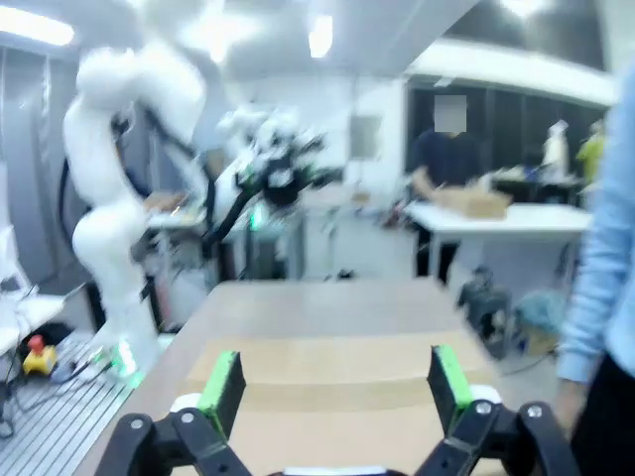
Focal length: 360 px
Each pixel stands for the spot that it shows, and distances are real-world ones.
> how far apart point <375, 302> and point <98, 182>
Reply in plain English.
Approximately 26.7 inches.
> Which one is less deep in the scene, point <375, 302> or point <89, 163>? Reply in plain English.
Point <89, 163> is closer to the camera.
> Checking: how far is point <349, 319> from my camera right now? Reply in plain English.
29.4 inches or so.
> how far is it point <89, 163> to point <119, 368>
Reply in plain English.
19.7 inches
